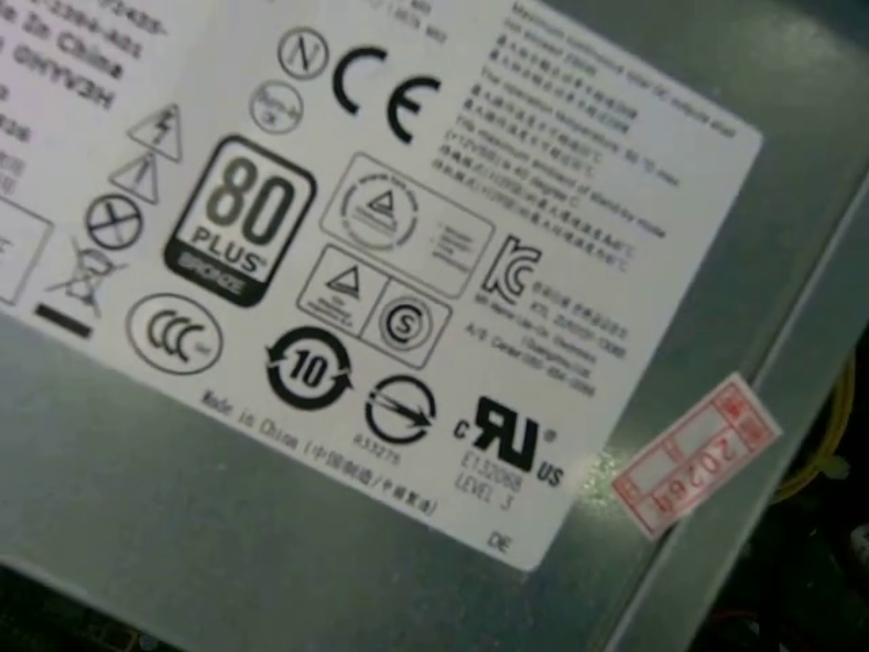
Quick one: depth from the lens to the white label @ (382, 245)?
The white label @ (382, 245) sits about 4.4 cm away.
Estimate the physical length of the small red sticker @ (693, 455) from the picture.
Around 1.5 cm long.
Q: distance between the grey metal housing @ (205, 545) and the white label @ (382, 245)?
2.9 cm or so.
